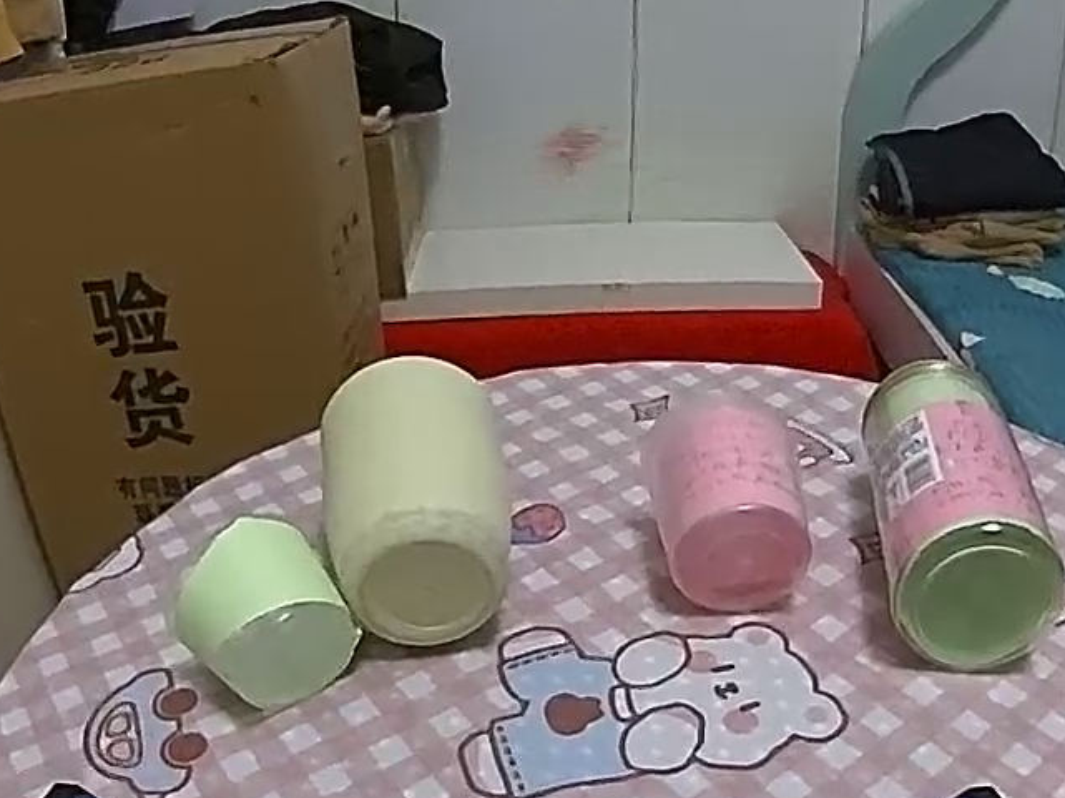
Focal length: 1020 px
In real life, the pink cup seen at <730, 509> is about 3.5 in long.
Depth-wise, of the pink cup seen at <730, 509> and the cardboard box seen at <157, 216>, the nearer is the pink cup.
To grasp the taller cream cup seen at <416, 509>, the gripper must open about 2.8 in.
